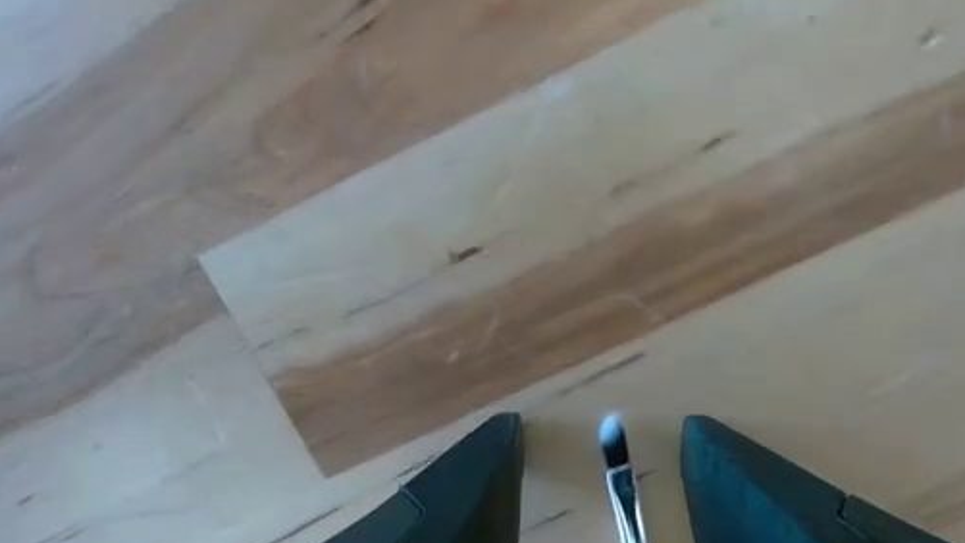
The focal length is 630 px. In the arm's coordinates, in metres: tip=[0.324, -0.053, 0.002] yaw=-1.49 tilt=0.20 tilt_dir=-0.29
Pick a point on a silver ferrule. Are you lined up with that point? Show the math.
Silver ferrule: at (621, 484)
Going straight down, the gripper lands at: (613, 444)
Error right in the picture ≈ 0.001 m
Error up in the picture ≈ -0.008 m
Picture right, in the arm's axes = (cos(yaw), sin(yaw)) = (cos(-1.49), sin(-1.49)) = (0.081, -0.997)
Picture up, in the arm's axes = (-sin(yaw), cos(yaw)) = (0.997, 0.081)
Move = error right × picture right + error up × picture up = 0.001 × (0.081, -0.997) + (-0.008) × (0.997, 0.081) = (-0.008, -0.002) m
Target = tip + move = (0.324, -0.053) + (-0.008, -0.002) = (0.316, -0.055) m
Distance to move = √((-0.008)² + (-0.002)²) = 0.008 m
Lined up (within 0.02 m)? 0.008 < 0.02, so yes
